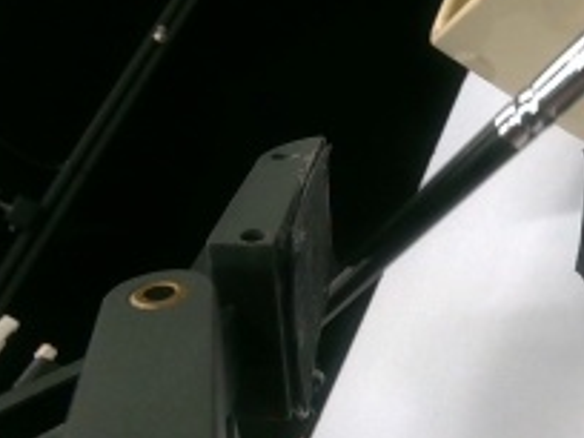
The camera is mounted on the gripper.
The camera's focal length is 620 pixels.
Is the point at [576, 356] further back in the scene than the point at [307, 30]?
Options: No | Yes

No

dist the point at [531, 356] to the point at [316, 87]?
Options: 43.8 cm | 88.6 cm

88.6 cm

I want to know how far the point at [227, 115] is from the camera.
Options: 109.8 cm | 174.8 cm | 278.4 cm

109.8 cm

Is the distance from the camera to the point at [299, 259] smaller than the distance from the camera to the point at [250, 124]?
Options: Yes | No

Yes

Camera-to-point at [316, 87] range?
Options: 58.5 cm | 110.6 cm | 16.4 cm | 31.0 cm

110.6 cm

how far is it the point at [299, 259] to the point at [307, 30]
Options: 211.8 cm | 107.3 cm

107.3 cm

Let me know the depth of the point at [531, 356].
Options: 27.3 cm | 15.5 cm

27.3 cm

